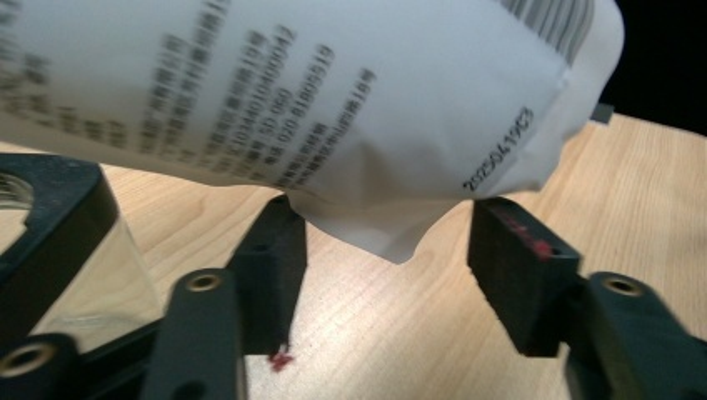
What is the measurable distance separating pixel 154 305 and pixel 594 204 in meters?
0.26

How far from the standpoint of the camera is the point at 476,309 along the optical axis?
16.8 centimetres

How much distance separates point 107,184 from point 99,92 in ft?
0.18

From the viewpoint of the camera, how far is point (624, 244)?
0.678ft

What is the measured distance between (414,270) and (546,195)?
12.0 centimetres

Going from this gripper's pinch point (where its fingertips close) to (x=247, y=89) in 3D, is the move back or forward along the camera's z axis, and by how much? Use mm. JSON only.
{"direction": "back", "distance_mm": 62}

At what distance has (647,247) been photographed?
0.675 ft

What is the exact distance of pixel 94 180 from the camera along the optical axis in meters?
0.10

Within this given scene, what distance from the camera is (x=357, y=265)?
18.6 centimetres

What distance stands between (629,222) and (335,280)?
187 mm

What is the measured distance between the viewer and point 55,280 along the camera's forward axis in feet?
0.27

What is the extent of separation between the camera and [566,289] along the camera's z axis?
6.9 centimetres

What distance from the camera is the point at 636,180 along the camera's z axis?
0.26 meters

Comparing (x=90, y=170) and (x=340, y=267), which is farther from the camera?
(x=340, y=267)

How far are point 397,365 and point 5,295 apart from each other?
123mm

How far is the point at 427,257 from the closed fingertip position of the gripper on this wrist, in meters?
0.09

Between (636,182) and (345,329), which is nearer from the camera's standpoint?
(345,329)

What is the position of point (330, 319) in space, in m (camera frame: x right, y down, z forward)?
(-0.011, 0.052, 0.160)

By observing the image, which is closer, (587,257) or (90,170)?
(90,170)

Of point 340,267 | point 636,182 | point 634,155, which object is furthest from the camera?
point 634,155

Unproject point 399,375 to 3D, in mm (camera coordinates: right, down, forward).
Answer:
(18, 69, 142)

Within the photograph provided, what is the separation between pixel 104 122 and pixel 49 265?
42 mm

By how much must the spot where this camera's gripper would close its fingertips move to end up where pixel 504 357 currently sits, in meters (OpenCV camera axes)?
(0.053, 0.060, 0.038)

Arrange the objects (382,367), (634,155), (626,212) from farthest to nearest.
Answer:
(634,155) > (626,212) > (382,367)

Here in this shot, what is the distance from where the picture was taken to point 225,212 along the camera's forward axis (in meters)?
0.21

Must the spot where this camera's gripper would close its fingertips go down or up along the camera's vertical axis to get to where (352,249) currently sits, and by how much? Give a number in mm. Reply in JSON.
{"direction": "down", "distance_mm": 20}

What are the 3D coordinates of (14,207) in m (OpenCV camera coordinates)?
(-0.096, 0.001, 0.101)
